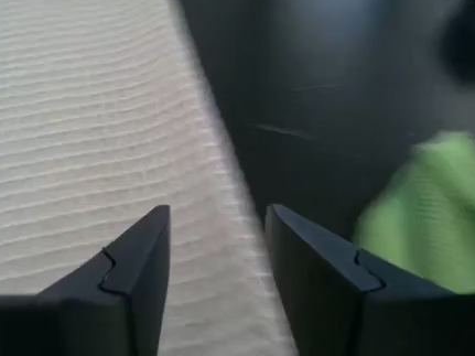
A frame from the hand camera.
Camera distance of the cloth @ <27, 125>?
(A) 17.9 cm
(B) 9.2 cm
A
Find: distance between gripper tips and the lime green towel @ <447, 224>.
(A) 7.8 cm
(B) 10.9 cm
B
Is the closest approach of the TCP's axis to the cloth @ <27, 125> within 4 cm?
(A) No
(B) Yes
A
